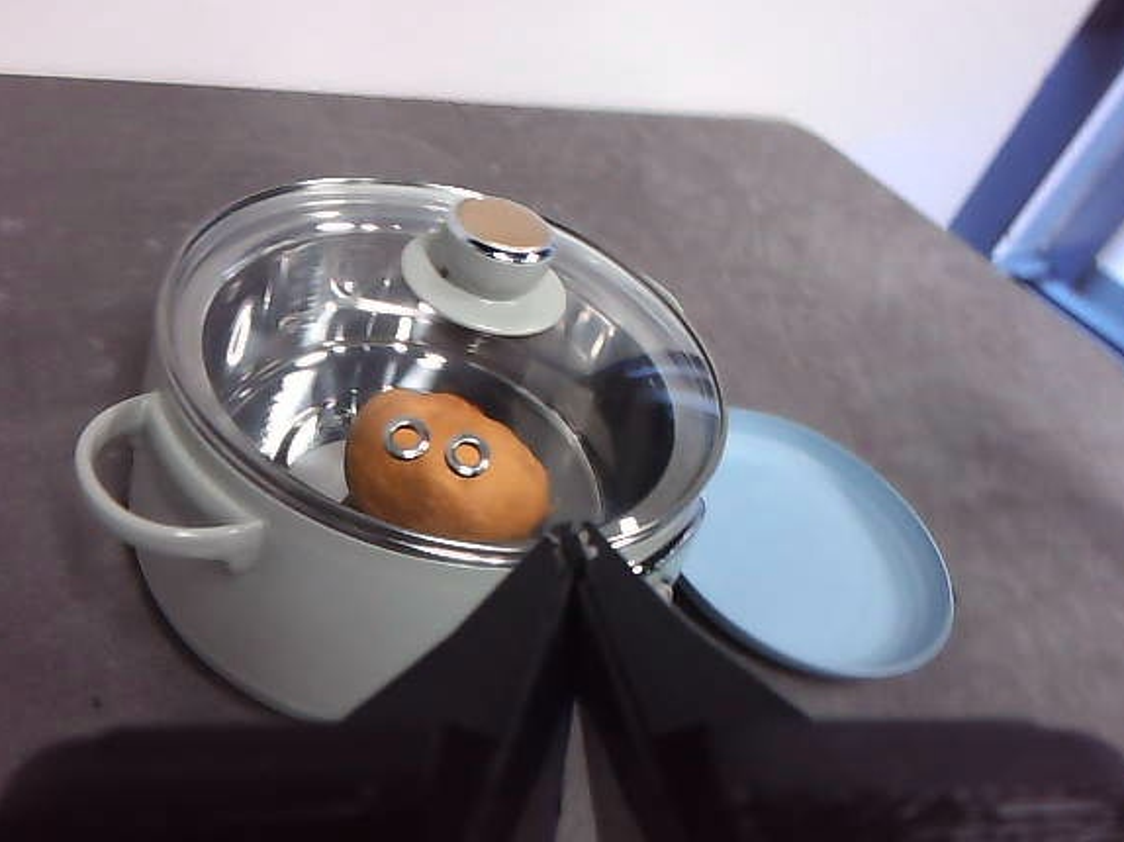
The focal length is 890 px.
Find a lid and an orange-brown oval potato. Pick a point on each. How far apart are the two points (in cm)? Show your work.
Lid: pixel (326, 294), depth ≈ 44.1 cm
Orange-brown oval potato: pixel (500, 504), depth ≈ 35.7 cm
Offset across the image ≈ 13.1 cm
Depth offset = 44.1 − 35.7 = 8.4 cm
Total distance = √(offset across the image² + depth offset²) = √(13.1² + 8.4²) = 15.6 cm
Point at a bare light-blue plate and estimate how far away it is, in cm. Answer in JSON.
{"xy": [813, 562], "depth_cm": 54.2}
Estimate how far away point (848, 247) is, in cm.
94.6
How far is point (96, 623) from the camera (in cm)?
38.2
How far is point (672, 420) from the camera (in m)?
0.416
